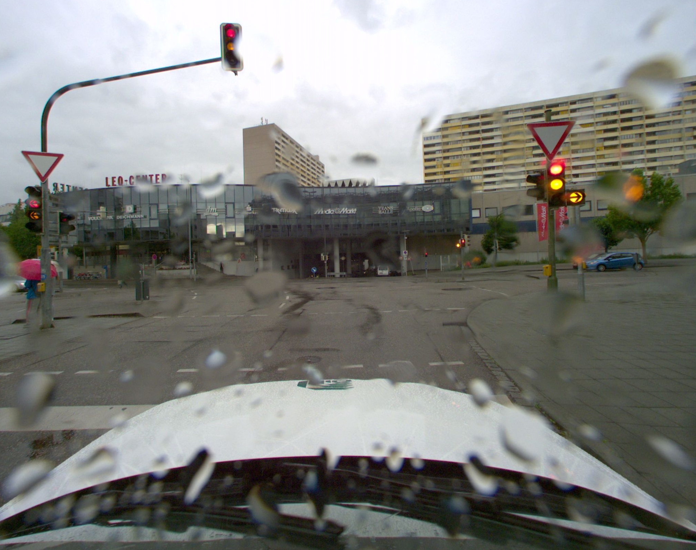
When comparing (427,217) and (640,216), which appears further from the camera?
(427,217)

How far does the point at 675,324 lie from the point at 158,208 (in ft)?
150

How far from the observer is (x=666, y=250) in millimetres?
48187

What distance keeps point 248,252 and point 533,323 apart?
147ft

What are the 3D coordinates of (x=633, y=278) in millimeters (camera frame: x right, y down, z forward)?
(15045, 110, 19082)

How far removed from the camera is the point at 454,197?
154 ft

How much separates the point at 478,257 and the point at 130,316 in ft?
146

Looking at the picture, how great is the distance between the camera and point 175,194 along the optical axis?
4004cm

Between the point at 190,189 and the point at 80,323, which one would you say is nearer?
the point at 80,323

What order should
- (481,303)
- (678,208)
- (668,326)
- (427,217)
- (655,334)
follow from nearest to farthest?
(655,334), (668,326), (481,303), (678,208), (427,217)

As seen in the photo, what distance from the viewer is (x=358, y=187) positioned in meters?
47.0

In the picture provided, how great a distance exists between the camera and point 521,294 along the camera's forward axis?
12.5 meters

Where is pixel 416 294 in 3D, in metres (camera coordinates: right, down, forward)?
(2.76, 0.76, 14.11)

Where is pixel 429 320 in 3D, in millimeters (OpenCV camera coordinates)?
(1821, 1017, 7878)

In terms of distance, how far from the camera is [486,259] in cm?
4707

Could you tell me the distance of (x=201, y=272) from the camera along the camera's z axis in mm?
43605

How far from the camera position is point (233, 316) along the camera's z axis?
9.11 metres

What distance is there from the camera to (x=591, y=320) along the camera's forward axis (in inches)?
297

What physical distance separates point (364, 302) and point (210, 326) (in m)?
5.62

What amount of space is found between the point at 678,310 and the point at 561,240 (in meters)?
42.0

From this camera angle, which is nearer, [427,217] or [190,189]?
[190,189]

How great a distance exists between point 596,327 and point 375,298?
288 inches

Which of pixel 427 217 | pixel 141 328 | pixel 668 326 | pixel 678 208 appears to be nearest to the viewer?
pixel 668 326
